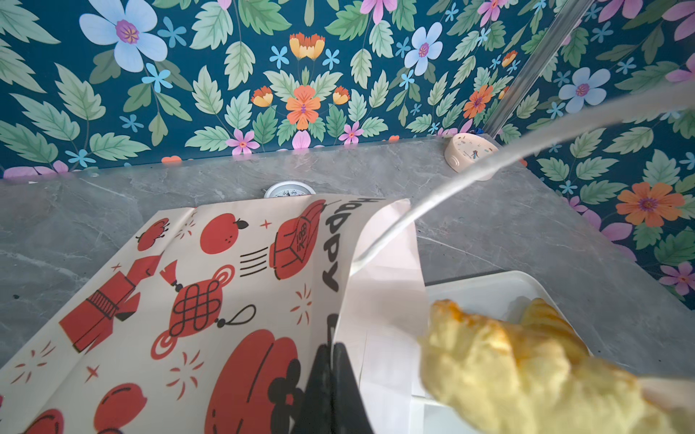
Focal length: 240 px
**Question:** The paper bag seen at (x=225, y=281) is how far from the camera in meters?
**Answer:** 0.183

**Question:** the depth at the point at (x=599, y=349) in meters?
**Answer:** 0.355

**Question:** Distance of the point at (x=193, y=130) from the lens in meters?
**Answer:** 0.434

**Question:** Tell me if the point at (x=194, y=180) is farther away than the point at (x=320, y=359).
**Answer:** yes

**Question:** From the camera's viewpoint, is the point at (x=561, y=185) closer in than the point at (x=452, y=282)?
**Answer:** no

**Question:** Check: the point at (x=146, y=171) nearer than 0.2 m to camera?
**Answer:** no

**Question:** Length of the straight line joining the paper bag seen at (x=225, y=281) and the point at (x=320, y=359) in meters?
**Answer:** 0.127

